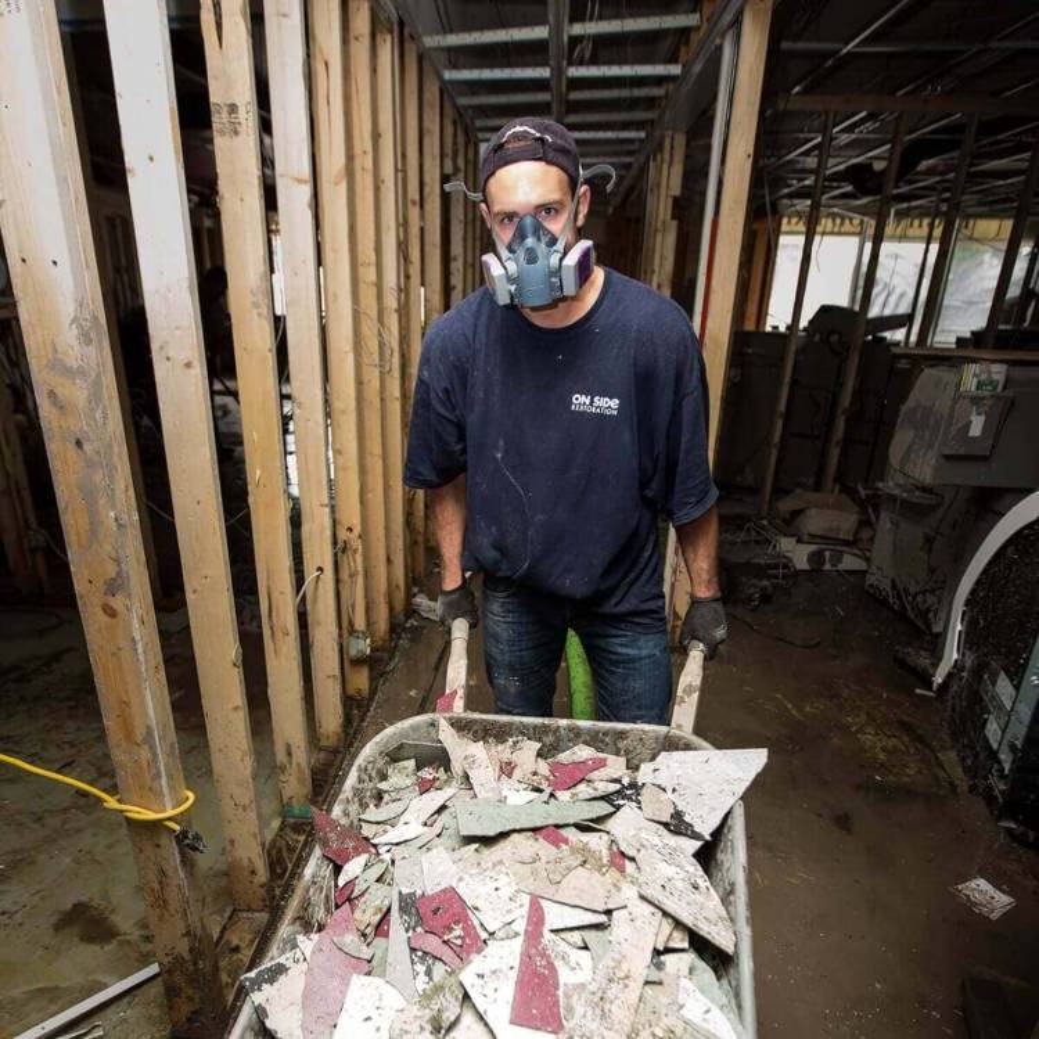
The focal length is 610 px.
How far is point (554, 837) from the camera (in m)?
0.957
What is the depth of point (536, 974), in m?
0.763
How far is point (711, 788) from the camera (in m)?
1.039
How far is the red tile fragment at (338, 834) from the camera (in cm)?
92.4
